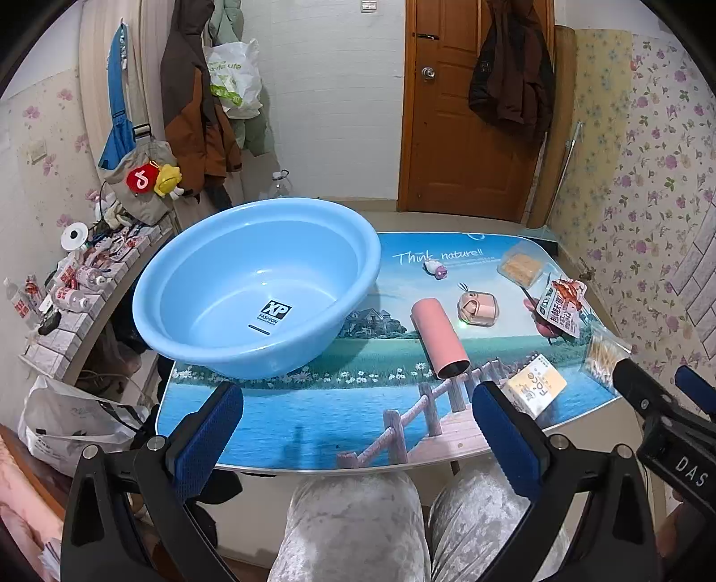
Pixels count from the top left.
Input: Give your best guess for how wide the pink cylinder is. Measure in centimeters. Format: JSON
Output: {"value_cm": 3.4}
Input: For my depth test, please say which of the light blue basin and the pink cylinder is the farther object. Format: JSON
Output: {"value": "light blue basin"}
